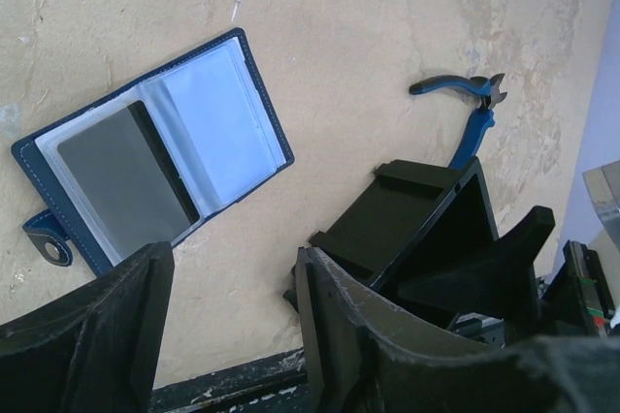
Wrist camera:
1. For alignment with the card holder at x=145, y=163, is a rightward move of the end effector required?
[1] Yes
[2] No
2
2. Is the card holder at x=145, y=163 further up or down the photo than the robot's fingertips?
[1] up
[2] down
1
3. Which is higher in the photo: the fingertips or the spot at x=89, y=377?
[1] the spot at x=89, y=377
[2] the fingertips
2
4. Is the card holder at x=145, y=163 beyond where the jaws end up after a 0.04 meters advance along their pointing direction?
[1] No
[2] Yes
2
